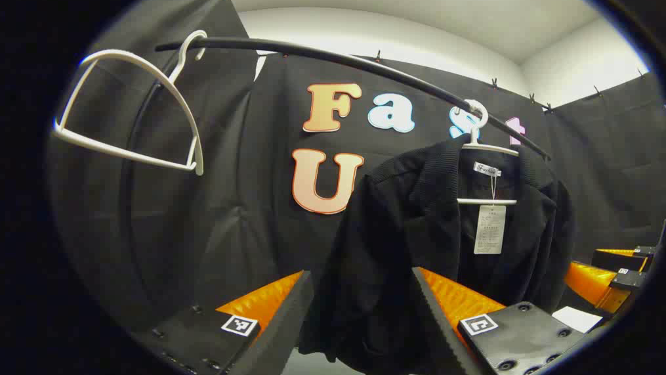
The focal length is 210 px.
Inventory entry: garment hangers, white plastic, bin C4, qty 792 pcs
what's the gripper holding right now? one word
Nothing
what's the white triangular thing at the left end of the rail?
An empty clothes hanger
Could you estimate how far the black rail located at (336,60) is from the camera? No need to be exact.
approx. 0.23m
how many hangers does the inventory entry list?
792 pcs
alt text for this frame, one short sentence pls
A wrist camera view of a clothes rail with garment and hangers in front of a black backdrop with colourful letters.
